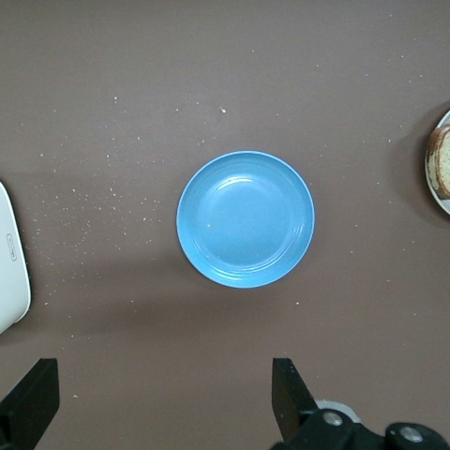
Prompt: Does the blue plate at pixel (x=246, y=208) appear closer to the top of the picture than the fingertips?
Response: yes

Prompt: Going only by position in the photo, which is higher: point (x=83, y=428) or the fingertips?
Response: the fingertips

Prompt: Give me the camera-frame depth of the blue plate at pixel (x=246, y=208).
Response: 0.535 m

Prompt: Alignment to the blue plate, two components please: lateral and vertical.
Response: 0.093 m to the right, then 0.059 m up

